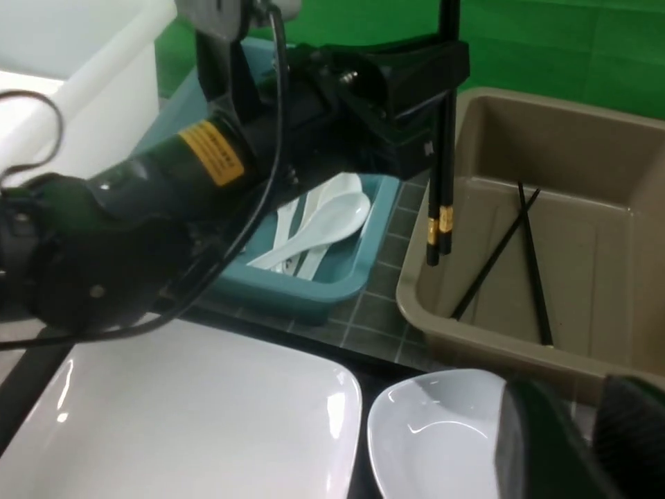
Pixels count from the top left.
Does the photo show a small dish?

Yep.

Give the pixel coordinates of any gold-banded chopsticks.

x=437, y=228

